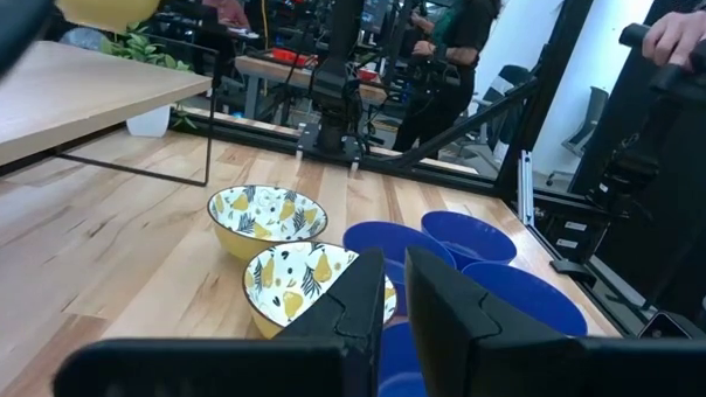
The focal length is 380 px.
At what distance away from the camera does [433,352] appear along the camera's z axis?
80 millimetres

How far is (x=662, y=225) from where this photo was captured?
2.27m

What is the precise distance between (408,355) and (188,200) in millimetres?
350

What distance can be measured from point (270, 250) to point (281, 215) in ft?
0.43

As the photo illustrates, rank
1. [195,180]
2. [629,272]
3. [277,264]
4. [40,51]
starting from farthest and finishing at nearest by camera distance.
[629,272] → [195,180] → [40,51] → [277,264]

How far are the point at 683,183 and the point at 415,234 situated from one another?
2.55 m

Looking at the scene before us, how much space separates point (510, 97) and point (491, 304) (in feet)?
2.40

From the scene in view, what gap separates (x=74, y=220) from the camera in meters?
0.41

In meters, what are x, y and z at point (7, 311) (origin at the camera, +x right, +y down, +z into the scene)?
(-0.259, 0.085, 0.288)

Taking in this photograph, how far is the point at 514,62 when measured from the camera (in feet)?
11.62

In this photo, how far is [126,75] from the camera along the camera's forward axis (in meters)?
0.39

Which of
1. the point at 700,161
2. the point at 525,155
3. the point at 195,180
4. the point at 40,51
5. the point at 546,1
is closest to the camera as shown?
the point at 40,51

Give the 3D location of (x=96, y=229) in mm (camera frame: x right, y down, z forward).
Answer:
(-271, 33, 403)

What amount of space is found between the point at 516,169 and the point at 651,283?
2.24 meters

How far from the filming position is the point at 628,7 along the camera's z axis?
3.20 meters

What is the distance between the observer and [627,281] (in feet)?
8.12

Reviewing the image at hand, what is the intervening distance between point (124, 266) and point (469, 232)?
420 millimetres

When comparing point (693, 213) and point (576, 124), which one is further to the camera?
point (576, 124)

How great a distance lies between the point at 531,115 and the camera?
2.358ft

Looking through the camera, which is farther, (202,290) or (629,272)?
(629,272)

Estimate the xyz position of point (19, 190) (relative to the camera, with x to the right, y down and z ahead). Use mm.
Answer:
(-383, -9, 441)

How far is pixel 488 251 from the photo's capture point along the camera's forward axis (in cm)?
51.7

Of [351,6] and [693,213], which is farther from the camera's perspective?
[693,213]
